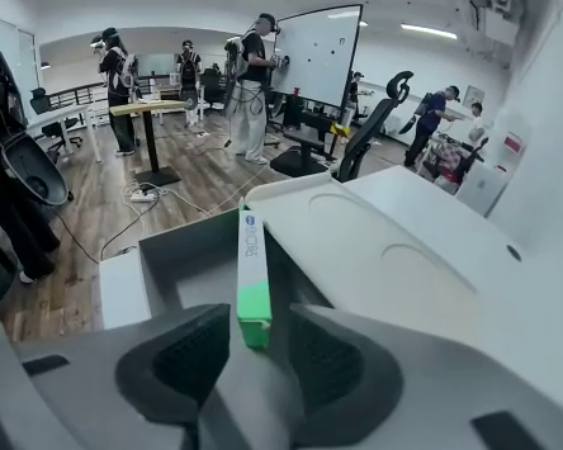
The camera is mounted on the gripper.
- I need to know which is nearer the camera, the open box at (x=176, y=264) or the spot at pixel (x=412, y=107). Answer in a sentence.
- The open box at (x=176, y=264) is nearer.
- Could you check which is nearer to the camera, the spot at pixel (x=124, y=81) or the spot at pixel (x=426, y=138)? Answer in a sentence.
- The spot at pixel (x=124, y=81) is the nearer one.
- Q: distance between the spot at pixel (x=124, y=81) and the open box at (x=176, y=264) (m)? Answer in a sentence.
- They're about 2.8 m apart.
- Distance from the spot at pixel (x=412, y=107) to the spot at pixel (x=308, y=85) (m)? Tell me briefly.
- Somewhere around 3.8 m.
